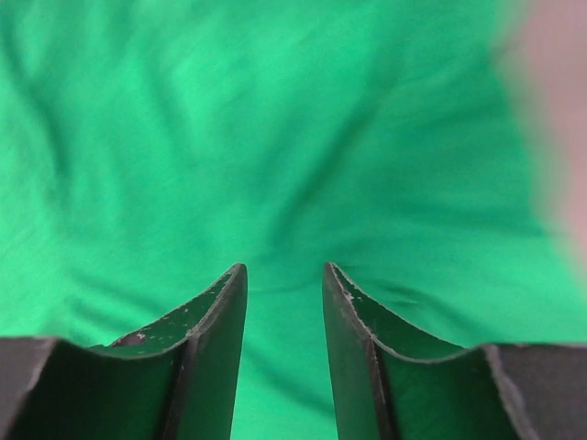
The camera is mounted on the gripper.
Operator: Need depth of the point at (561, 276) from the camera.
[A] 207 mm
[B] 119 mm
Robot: [A]
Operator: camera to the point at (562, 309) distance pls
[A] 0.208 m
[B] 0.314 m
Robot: [A]
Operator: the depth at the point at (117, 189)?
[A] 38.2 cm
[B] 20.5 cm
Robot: [B]
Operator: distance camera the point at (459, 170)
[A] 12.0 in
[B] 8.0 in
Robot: [B]
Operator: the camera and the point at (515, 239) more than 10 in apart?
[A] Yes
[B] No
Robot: [B]
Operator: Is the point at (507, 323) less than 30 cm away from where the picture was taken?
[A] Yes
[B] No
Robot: [A]
